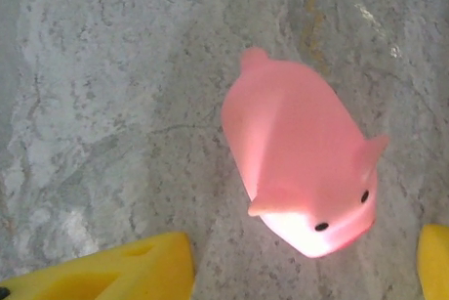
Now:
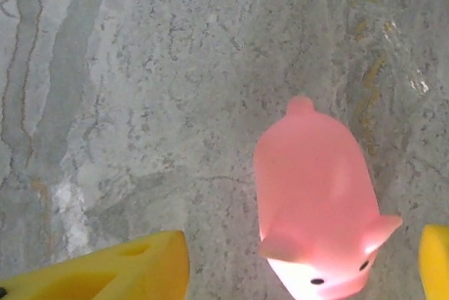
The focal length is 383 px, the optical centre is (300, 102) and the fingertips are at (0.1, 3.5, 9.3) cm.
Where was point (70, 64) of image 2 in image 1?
[2, 50]
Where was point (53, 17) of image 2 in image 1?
out of view
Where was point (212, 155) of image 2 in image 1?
[163, 108]
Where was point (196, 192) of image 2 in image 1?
[153, 146]
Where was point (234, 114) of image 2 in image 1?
[179, 64]
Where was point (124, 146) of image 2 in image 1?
[71, 117]
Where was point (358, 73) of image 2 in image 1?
[298, 1]
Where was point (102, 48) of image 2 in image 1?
[32, 28]
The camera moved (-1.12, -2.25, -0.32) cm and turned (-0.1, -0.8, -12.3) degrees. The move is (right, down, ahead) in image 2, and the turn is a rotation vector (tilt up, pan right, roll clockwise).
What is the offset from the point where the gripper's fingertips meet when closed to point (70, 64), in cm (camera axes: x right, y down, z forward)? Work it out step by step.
In image 1: (2, 50)
Lens distortion: small
With the camera's turn undone = (2, 50) rotated by (0.1, 0.8, 12.3) degrees = (28, -11)
Parallax in y = -11 − 64 = -75 px
Pixels from centre = -11 − 102 = -113 px
Depth = (focal length × move down − pixels from centre × move ahead) / parallax = (383 × (-2.25) − (-113) × (-0.32)) / (-75) = (-861.75 − 36.16) / (-75) = -897.91 / (-75) = 12.0 cm
Right of the camera = (x − centre x) × depth / focal length = (70 − 300) × 12.0 / 383 = -7.2 cm
Down from the camera = (y − centre y) × depth / focal length = (64 − 102) × 12.0 / 383 = -1.2 cm
Offset = (right, down, depth) − fingertips = (-7.2, -1.2, 12.0) − (0.1, 3.5, 9.3) = (-7.3, -4.7, 2.7) cm
Between the fingers? no
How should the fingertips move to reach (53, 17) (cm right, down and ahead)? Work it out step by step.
In image 1: out of view, so can't triangulate
Estimated depth ≈ 12.3 cm
Right of the camera = (x − centre x) × depth / focal length = (53 − 300) × 12.3 / 383 = -7.9 cm
Down from the camera = (y − centre y) × depth / focal length = (17 − 102) × 12.3 / 383 = -2.7 cm
Offset = (right, down, depth) − fingertips = (-7.9, -2.7, 12.3) − (0.1, 3.5, 9.3) = (-8.0, -6.2, 3.0) cm
Between the fingers? no
